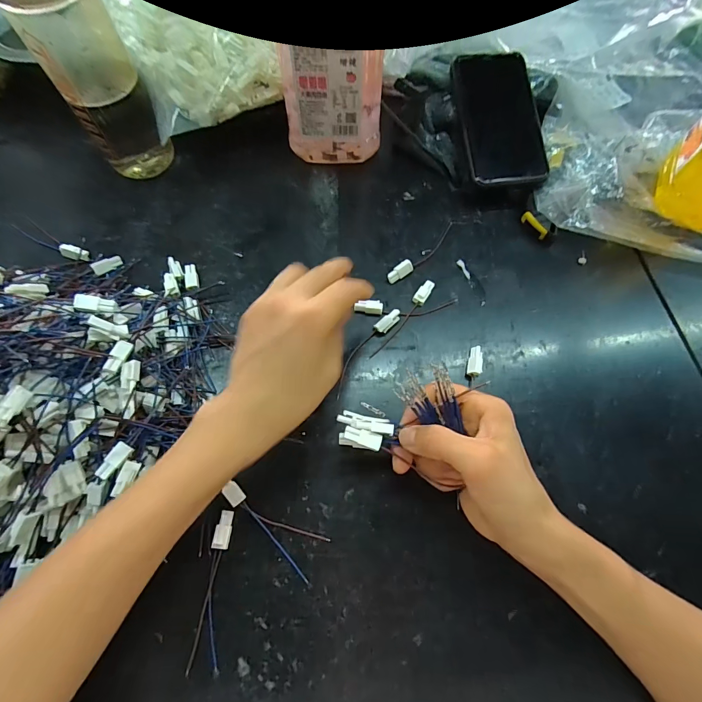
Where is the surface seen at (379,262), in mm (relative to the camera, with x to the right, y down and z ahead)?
(27, -85, 362)

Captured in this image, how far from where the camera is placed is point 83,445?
252mm

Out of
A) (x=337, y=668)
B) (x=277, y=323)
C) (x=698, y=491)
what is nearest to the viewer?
(x=277, y=323)

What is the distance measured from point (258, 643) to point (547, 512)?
0.670 feet

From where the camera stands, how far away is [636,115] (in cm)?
43.0

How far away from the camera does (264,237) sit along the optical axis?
37.6cm

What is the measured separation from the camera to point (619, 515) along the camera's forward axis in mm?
282

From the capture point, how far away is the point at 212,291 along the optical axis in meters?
0.346

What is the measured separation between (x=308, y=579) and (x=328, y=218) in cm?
31.7

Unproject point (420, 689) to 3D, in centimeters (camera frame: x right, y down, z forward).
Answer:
(4.4, 21.6, 24.0)

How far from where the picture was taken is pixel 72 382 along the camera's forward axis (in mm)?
260

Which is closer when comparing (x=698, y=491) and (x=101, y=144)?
(x=698, y=491)

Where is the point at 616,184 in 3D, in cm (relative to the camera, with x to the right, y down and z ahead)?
(26.0, -16.3, 36.9)

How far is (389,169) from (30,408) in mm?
379

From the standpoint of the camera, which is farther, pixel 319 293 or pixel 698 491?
pixel 698 491

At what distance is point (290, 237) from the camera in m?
0.376

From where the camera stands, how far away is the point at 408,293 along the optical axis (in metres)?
0.350

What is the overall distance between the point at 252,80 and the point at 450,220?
0.242 metres

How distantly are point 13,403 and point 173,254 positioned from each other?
0.604ft

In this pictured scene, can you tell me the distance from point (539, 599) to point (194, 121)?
1.626 feet

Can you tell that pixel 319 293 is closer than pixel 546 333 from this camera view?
Yes

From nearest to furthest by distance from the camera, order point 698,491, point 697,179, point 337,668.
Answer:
point 337,668, point 698,491, point 697,179

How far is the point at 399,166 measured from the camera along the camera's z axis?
409 mm
